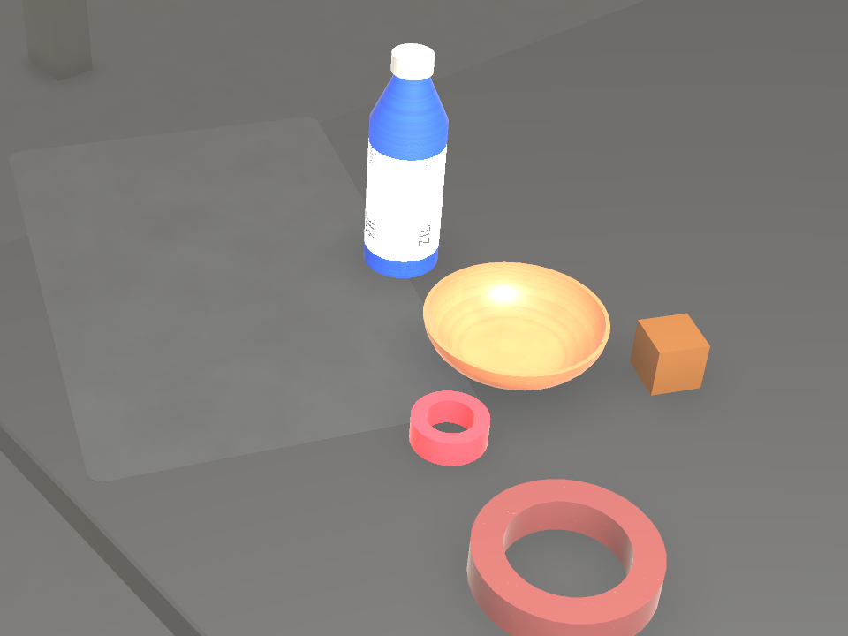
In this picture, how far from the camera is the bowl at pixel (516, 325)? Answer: Roughly 103.7cm
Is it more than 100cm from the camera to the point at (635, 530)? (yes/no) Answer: No
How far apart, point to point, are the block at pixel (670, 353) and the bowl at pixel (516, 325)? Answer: Roughly 12.1cm
